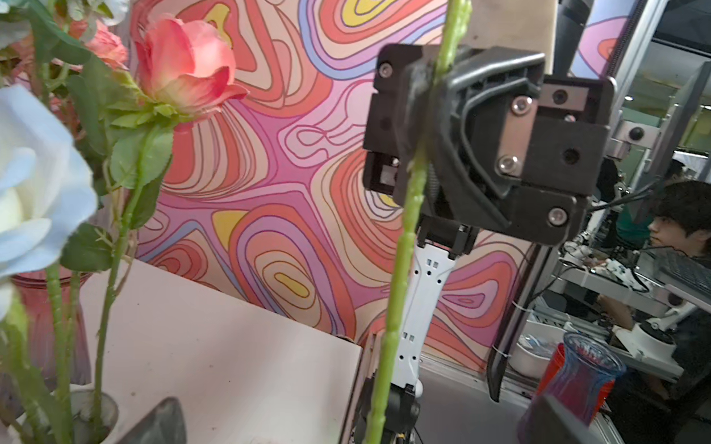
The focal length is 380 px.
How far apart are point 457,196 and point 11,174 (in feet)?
0.445

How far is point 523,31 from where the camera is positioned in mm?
161

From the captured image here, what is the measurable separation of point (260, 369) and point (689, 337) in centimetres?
122.9

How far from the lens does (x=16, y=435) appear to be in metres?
0.264

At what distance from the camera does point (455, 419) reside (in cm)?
75.4

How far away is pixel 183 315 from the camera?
791 mm

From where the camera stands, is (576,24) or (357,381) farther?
(357,381)

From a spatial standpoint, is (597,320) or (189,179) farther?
(597,320)

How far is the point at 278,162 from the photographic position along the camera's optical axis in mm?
854

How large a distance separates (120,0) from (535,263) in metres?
0.779

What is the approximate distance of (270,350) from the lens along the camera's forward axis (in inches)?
30.50

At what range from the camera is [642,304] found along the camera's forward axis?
2.419 ft

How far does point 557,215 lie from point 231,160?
2.688ft

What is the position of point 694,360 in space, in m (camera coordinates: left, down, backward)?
(-0.998, 0.379, -1.136)

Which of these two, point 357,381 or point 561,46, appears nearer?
point 561,46

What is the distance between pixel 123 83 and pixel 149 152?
0.145 feet

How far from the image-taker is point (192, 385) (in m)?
0.645

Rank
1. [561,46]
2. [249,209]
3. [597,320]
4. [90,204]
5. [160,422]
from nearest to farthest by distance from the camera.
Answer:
[160,422] < [90,204] < [561,46] < [249,209] < [597,320]

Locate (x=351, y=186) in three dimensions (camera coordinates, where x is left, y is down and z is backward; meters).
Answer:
(0.009, -0.075, -0.838)

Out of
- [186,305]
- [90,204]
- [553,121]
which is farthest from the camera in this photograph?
[186,305]

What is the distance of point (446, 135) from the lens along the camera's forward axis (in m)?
0.101

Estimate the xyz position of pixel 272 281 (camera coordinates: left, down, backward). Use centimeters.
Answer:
(20.0, 13.3, -93.7)

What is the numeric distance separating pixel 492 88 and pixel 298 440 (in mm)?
624
